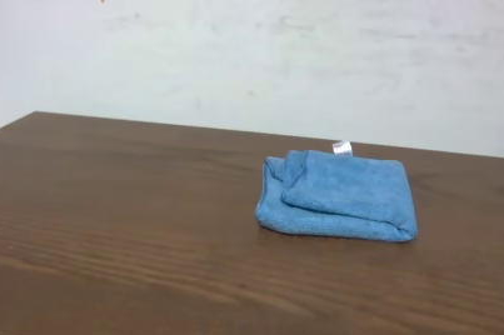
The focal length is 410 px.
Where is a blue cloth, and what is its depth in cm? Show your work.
Location: (332, 195)
Edge pixels: (263, 189), (411, 200)
Span in pixels = √((411 - 263)² + (200 - 189)²) = 148 px
Physical span ≈ 15.5 cm
Distance from the camera = focal length · physical span / span in pixels = 410 · 15.5 / 148 = 42.9 cm
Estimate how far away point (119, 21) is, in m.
0.607
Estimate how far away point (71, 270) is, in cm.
35.9
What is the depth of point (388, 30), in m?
0.542
